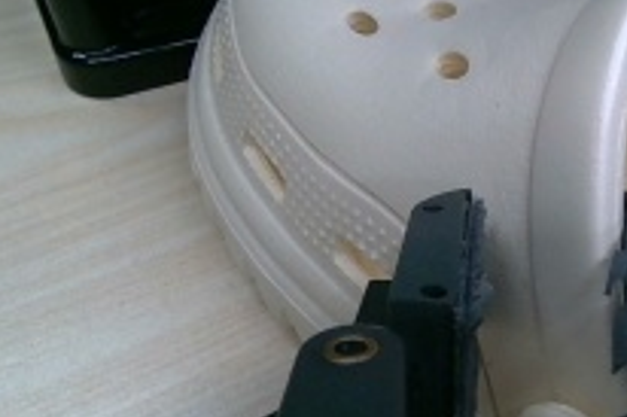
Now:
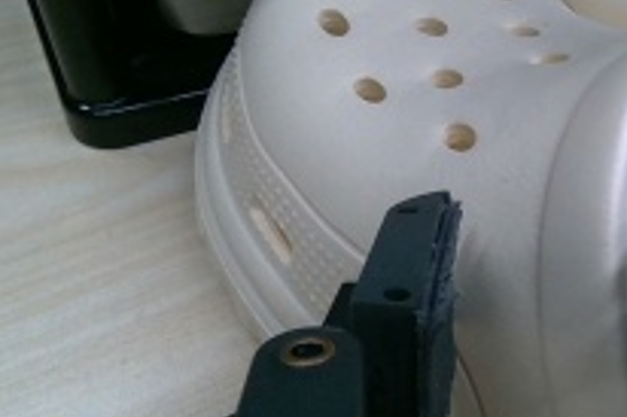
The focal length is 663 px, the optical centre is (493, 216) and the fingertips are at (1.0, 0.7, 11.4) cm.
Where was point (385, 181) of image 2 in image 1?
[377, 109]
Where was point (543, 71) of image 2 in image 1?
out of view
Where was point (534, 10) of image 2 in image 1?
out of view
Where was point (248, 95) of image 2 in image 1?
[238, 31]
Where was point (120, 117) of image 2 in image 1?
[112, 65]
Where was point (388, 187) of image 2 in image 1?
[380, 115]
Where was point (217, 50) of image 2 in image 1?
out of view
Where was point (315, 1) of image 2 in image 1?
out of view
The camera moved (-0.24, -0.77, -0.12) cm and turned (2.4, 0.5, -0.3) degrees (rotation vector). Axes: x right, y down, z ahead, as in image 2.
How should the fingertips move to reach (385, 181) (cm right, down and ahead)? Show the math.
In image 1: (377, 109)
Lens distortion: small
Without the rotation = (377, 109) rotated by (-2.4, -0.5, 0.3) degrees = (372, 137)
Disparity in y = 137 - 181 = -44 px
Pixels from centre = 137 - 216 = -79 px
Depth = (focal length × move down - pixels from centre × move ahead) / disparity = (663 × (-0.77) - (-79) × (-0.12)) / (-44) = (-510.51 - 9.48) / (-44) = -519.99 / (-44) = 11.8 cm
Right of the camera = (x - centre x) × depth / focal length = (385 - 493) × 11.8 / 663 = -1.9 cm
Down from the camera = (y - centre y) × depth / focal length = (181 - 216) × 11.8 / 663 = -0.6 cm
Offset = (right, down, depth) - fingertips = (-1.9, -0.6, 11.8) - (1.0, 0.7, 11.4) = (-2.9, -1.3, 0.4) cm
Between the fingers? maybe
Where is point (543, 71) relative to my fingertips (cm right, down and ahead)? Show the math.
In image 1: out of view, so can't triangulate
Depth by eye ≈ 12.3 cm
Right of the camera = (x - centre x) × depth / focal length = (543 - 493) × 12.3 / 663 = 0.9 cm
Down from the camera = (y - centre y) × depth / focal length = (71 - 216) × 12.3 / 663 = -2.7 cm
Offset = (right, down, depth) - fingertips = (0.9, -2.7, 12.3) - (1.0, 0.7, 11.4) = (-0.1, -3.4, 0.9) cm
Between the fingers? no
